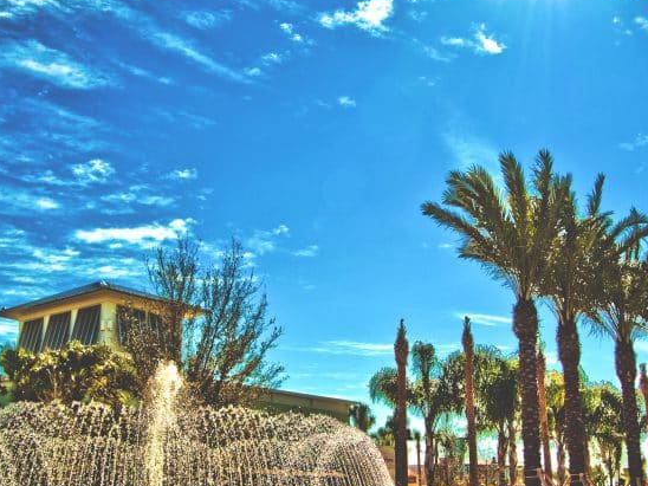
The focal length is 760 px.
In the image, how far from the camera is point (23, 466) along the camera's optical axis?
17266 mm

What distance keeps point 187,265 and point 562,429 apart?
24.3 metres

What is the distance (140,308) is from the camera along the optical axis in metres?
30.9

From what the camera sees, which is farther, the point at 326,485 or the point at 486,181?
the point at 486,181

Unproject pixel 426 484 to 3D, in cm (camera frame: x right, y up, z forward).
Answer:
(533, -1265, 3947)

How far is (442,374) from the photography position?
37.9m

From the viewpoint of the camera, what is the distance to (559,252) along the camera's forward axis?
22.1 m

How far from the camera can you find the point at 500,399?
37.6 m

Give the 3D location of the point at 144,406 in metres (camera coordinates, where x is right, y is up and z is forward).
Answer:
(-5.31, -4.84, 21.94)

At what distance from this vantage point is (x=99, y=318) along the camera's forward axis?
4022 centimetres

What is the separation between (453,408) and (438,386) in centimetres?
132

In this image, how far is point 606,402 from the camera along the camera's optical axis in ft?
142

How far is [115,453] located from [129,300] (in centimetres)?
1139

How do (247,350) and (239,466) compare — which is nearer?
(239,466)

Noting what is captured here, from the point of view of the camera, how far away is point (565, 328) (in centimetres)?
2260

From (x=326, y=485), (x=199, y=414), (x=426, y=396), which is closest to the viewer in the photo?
(x=326, y=485)

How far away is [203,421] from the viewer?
20.0 m

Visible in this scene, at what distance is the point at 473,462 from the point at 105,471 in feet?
49.8

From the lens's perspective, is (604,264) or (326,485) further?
(604,264)

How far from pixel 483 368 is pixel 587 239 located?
16.5m

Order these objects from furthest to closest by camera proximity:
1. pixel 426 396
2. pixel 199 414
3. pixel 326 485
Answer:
pixel 426 396 → pixel 199 414 → pixel 326 485

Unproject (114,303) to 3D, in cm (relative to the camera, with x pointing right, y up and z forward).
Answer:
(-1136, -328, 4029)

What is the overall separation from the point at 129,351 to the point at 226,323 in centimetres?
378
